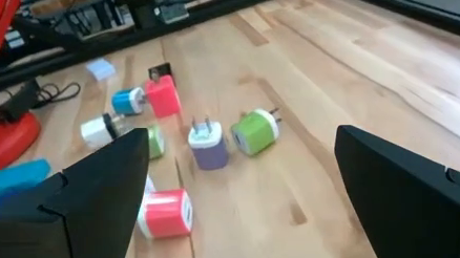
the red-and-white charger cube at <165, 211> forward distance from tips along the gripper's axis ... 5 in
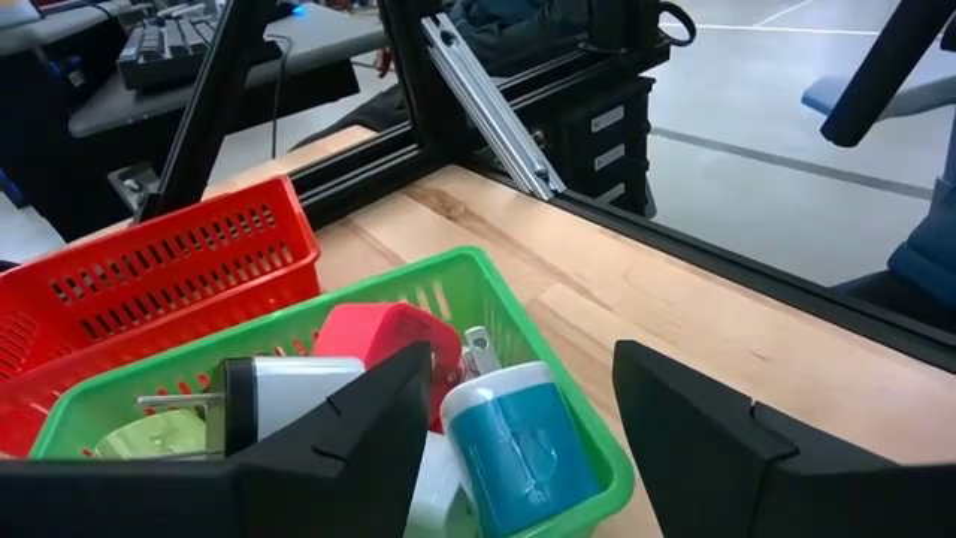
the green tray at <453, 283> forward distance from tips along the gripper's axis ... 3 in
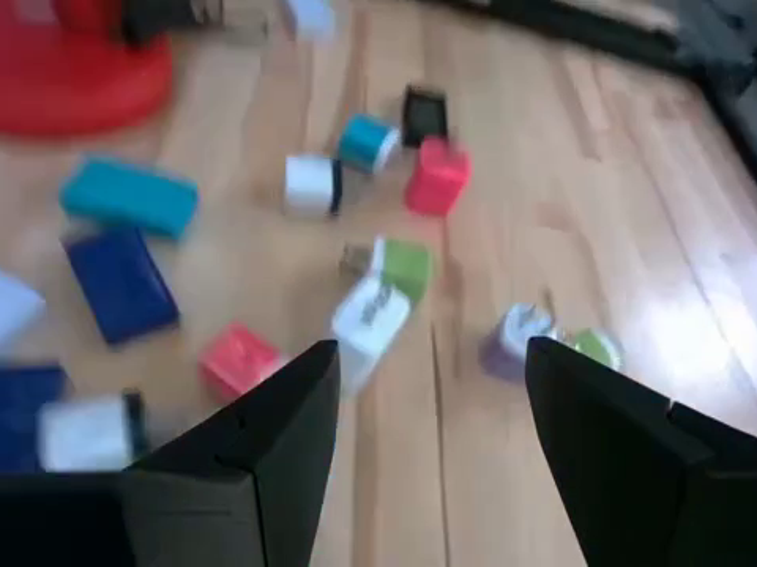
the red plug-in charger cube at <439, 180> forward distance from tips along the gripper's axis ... 9 in
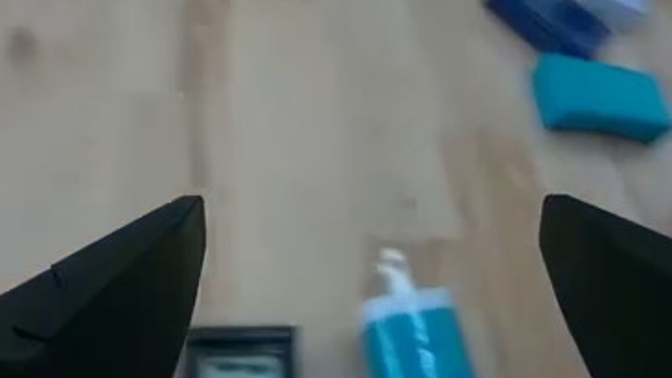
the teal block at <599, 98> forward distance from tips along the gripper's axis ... 6 in
